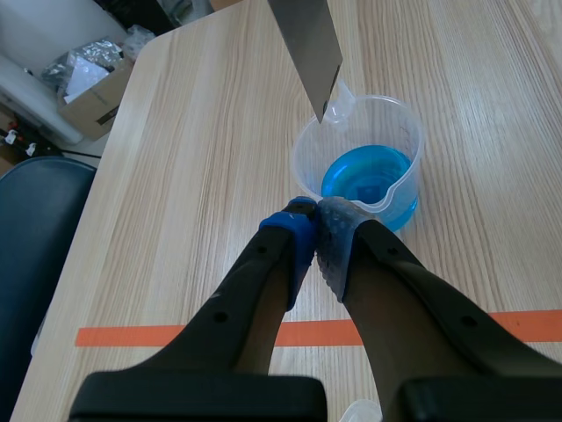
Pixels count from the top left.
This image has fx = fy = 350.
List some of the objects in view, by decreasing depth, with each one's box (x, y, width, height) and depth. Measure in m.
clear plastic object: [123, 25, 32, 36], 2.027 m
cardboard box: [58, 59, 75, 81], 1.970 m
clear plastic object: [41, 39, 82, 53], 1.938 m
cardboard box: [0, 104, 15, 28], 1.927 m
cardboard box: [0, 143, 23, 34], 1.769 m
dark blue chair: [0, 156, 96, 266], 0.481 m
clear plastic measuring cup: [292, 79, 133, 152], 0.298 m
orange tape strip: [76, 310, 486, 37], 0.224 m

